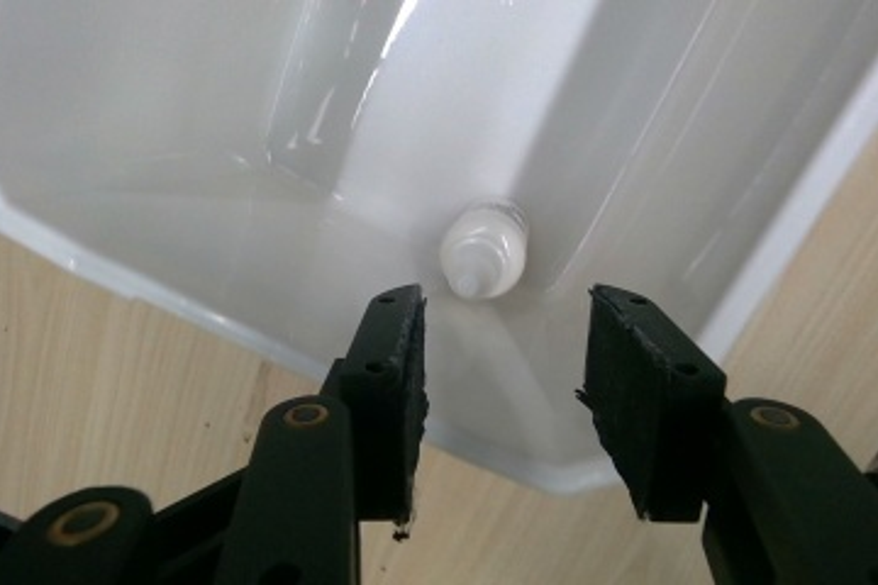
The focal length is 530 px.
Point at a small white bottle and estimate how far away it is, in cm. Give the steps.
Location: (488, 235)
Opposite edges: (440, 249), (525, 249)
Span in the image = 525 - 440 = 85 px
Actual span ≈ 3.0 cm
Depth = focal length · actual span / span in the image = 530 · 3.0 / 85 = 18.7 cm
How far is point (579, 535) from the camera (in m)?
0.28
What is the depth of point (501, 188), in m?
0.23
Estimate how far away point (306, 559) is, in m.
0.05
